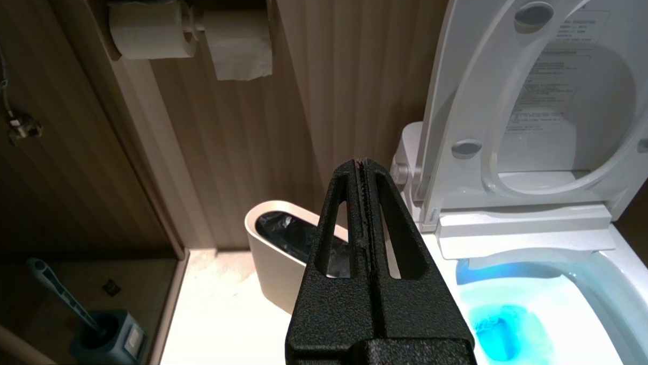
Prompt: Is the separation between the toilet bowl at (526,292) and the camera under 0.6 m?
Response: No.

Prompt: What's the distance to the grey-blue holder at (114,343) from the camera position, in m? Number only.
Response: 0.781

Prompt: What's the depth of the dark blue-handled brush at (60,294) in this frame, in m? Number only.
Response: 0.670

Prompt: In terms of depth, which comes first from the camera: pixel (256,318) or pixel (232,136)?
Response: pixel (232,136)

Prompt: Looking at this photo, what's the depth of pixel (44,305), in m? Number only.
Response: 1.001

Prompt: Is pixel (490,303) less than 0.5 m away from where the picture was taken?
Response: No.

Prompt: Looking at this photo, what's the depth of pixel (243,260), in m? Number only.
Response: 1.091

